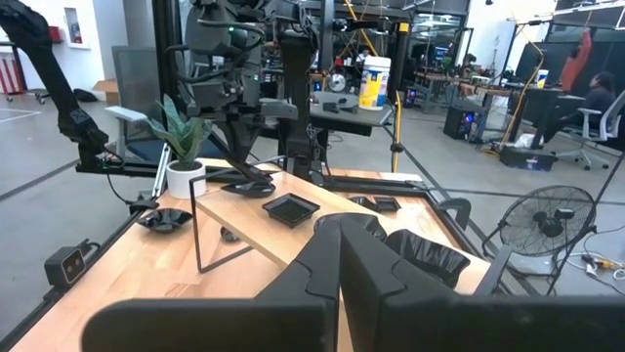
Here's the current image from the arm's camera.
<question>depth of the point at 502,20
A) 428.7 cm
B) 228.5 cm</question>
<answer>A</answer>
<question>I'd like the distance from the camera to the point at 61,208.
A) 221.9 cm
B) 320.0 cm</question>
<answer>A</answer>
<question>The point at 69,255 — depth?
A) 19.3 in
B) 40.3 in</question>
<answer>A</answer>
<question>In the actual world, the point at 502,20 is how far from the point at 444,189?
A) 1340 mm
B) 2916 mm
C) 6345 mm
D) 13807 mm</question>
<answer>B</answer>
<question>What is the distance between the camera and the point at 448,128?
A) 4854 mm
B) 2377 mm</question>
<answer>A</answer>
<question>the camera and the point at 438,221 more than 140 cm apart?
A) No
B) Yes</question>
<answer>A</answer>
